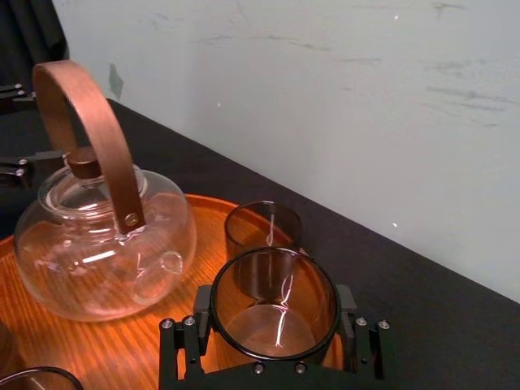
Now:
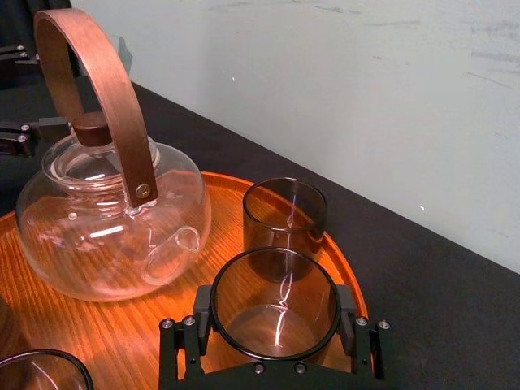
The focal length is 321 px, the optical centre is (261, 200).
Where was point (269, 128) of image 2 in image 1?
[252, 151]
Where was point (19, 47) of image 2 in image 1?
[17, 85]
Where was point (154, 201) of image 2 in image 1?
[142, 228]
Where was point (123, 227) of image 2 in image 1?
[113, 252]
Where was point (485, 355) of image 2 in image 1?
[446, 360]
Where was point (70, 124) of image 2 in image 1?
[64, 157]
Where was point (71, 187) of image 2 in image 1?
[65, 217]
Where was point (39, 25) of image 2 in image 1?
[37, 74]
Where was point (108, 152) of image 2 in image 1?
[99, 183]
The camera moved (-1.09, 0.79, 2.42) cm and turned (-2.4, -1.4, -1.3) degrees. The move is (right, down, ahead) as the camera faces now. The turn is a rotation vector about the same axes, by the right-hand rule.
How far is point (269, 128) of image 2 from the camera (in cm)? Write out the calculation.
In image 1: (252, 151)
Lens distortion: small
With the camera's turn undone = (252, 151) rotated by (2.4, 1.4, 1.3) degrees = (261, 137)
Parallax in y = 137 - 128 = 9 px, too small to triangulate
Estimated depth: about 45.8 cm
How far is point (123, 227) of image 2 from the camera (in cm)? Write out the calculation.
In image 1: (113, 252)
Lens distortion: small
With the camera's turn undone = (113, 252) rotated by (2.4, 1.4, 1.3) degrees = (122, 235)
Parallax in y = 235 - 227 = 8 px, too small to triangulate
Estimated depth: about 21.0 cm
